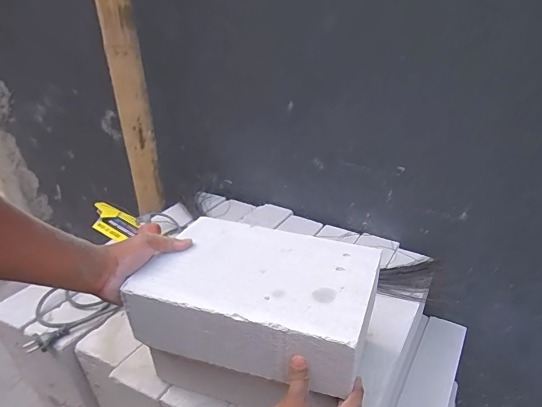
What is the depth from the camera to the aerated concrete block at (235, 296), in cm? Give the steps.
Edges: (122, 286), (363, 347)
Real size parallel to the image plane ~ 34.8 cm
Size in the image = sqrt((363 - 122)**2 + (347 - 286)**2) = 249 px
Focal length ~ 390 px
Distance = focal length * real size / size in the image = 390 * 34.8 / 249 = 54.5 cm
